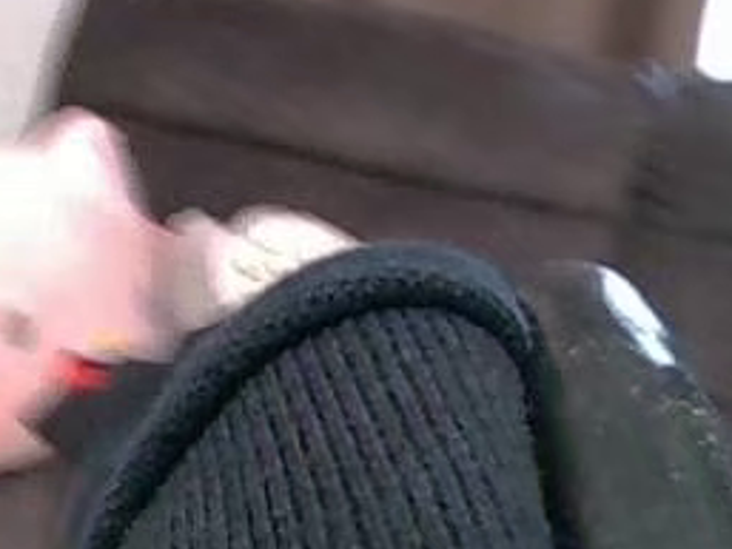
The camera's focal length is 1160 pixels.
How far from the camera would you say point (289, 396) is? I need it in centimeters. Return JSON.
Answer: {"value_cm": 6.8}
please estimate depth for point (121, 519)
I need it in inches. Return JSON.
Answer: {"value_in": 2.7}
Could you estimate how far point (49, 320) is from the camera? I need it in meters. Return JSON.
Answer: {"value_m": 1.109}
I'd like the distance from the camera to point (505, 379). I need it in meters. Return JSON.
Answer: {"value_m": 0.068}
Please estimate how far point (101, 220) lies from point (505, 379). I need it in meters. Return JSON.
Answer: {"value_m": 1.181}
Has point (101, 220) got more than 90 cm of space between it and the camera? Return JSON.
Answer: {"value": true}
